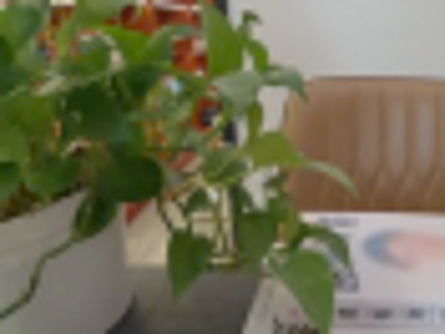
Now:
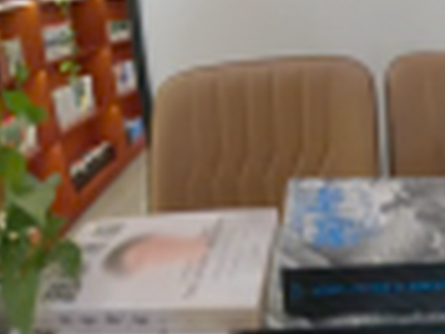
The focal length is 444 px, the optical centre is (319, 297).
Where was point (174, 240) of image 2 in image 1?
[433, 238]
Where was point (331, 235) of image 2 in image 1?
out of view
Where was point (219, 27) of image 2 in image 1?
[311, 43]
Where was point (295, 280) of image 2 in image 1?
out of view
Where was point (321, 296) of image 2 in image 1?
out of view
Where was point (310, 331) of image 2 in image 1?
out of view
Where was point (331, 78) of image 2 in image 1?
out of view
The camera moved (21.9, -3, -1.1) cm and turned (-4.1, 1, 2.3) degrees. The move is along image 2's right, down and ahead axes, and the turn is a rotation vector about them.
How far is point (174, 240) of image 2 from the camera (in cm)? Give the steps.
Match in image 1: (433, 238)
Lens distortion: too large to triangulate
Depth ≈ 38.0 cm
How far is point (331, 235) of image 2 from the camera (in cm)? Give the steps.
Match in image 1: out of view, so can't triangulate
Depth ≈ 29.9 cm
